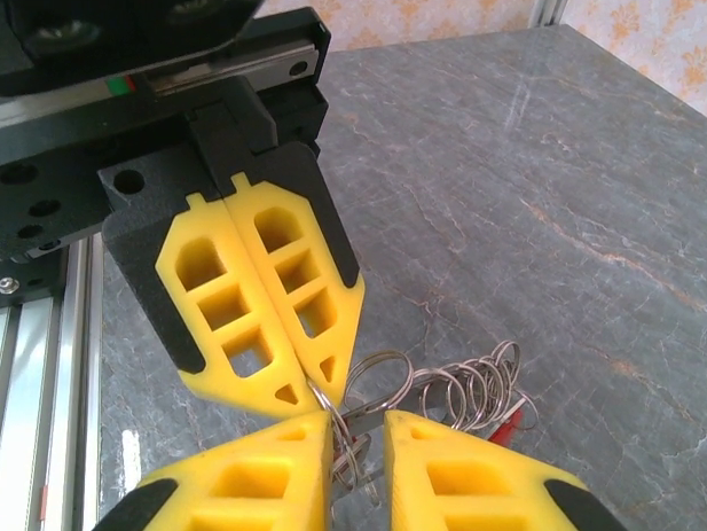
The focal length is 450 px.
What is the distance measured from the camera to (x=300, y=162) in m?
0.115

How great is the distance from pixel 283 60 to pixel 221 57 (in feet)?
0.058

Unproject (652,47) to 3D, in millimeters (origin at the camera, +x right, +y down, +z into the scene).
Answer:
(419, -305, 614)

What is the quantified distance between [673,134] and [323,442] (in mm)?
620

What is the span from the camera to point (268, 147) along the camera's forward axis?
112 mm

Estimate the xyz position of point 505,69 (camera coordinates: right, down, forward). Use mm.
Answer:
(212, -273, 616)

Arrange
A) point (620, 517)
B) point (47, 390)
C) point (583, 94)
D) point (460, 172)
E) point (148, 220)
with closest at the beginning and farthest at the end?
point (148, 220) → point (620, 517) → point (47, 390) → point (460, 172) → point (583, 94)

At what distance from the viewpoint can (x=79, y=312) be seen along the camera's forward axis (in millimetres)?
346

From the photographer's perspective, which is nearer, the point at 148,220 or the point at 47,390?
the point at 148,220

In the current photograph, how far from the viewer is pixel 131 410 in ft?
0.974

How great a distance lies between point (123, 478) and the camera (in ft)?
0.885

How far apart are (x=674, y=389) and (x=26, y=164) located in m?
0.386

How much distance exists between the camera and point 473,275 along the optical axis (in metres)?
0.376

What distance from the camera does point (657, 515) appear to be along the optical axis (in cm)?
26.2

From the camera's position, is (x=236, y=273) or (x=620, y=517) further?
(x=620, y=517)

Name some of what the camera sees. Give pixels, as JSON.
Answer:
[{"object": "metal key blade", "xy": [360, 447]}, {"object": "red-headed key", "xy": [516, 423]}]

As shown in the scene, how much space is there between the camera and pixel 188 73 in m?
0.112

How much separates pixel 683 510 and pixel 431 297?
8.08 inches
